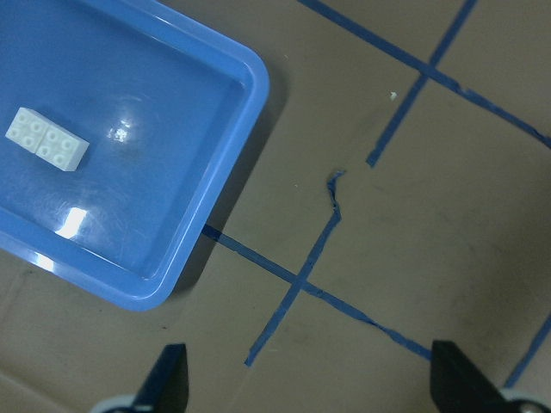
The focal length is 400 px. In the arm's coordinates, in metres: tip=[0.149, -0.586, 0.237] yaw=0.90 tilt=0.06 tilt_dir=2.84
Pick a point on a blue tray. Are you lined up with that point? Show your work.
Blue tray: pixel (164, 95)
Where the gripper would land: (296, 257)
Gap right in the image ≈ -0.125 m
Gap up in the image ≈ 0.160 m
Image right, in the arm's axes = (cos(yaw), sin(yaw)) = (cos(0.90), sin(0.90)) = (0.622, 0.783)
Image up, in the arm's axes = (-sin(yaw), cos(yaw)) = (-0.783, 0.622)
Move = gap right * image right + gap up * image up = -0.125 * (0.622, 0.783) + 0.160 * (-0.783, 0.622) = (-0.203, 0.002) m
New position = tip + move = (0.149, -0.586) + (-0.203, 0.002) = (-0.054, -0.584) m
Length of the move = sqrt((-0.203)^2 + 0.002^2) = 0.203 m
Lined up (within 0.02 m)? 0.203 >= 0.02, so no
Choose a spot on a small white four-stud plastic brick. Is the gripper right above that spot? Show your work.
Small white four-stud plastic brick: pixel (31, 131)
Where the gripper would land: (296, 257)
Gap right in the image ≈ -0.247 m
Gap up in the image ≈ 0.126 m
Image right, in the arm's axes = (cos(yaw), sin(yaw)) = (cos(0.90), sin(0.90)) = (0.622, 0.783)
Image up, in the arm's axes = (-sin(yaw), cos(yaw)) = (-0.783, 0.622)
Move = gap right * image right + gap up * image up = -0.247 * (0.622, 0.783) + 0.126 * (-0.783, 0.622) = (-0.252, -0.115) m
New position = tip + move = (0.149, -0.586) + (-0.252, -0.115) = (-0.103, -0.701) m
Length of the move = sqrt((-0.252)^2 + (-0.115)^2) = 0.277 m
Lined up (within 0.02 m)? 0.277 >= 0.02, so no
